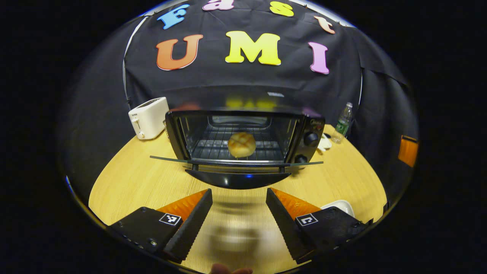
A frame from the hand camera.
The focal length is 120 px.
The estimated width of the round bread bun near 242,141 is 2.3 inches.
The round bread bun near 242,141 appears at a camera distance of 9.9 inches.
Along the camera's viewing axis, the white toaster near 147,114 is 14.2 inches out.
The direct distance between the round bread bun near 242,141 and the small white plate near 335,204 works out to 10.8 inches.
